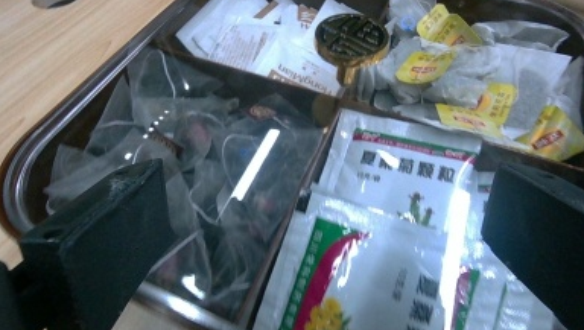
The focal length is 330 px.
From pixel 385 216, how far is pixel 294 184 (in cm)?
4.3

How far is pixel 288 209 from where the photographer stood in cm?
14.7

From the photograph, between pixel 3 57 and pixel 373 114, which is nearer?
pixel 373 114

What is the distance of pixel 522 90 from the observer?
0.18m

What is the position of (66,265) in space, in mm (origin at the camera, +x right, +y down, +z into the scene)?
(-38, 17, 55)

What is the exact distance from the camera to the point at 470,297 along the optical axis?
0.12 meters

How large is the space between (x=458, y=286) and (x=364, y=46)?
0.332ft

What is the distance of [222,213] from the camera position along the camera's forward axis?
5.86 inches

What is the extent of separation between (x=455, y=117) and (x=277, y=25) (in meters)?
0.15

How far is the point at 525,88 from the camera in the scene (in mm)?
184

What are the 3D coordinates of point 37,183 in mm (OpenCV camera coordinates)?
(-114, 8, 148)

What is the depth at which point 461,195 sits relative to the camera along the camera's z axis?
0.474 feet

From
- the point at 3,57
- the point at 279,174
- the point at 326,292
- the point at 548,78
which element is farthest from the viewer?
the point at 3,57

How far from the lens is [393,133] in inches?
6.51

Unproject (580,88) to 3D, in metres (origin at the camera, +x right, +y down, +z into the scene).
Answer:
(0.162, -0.043, 0.182)

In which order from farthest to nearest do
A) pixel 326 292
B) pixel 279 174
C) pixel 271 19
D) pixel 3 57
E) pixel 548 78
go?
pixel 3 57 → pixel 271 19 → pixel 548 78 → pixel 279 174 → pixel 326 292

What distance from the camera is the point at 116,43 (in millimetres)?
291

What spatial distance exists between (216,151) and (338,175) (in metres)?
0.06

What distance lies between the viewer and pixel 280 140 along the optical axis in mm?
160

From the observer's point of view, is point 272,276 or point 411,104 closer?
point 272,276

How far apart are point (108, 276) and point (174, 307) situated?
0.05 meters

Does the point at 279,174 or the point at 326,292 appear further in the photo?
the point at 279,174

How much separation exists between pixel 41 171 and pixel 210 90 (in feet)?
0.30
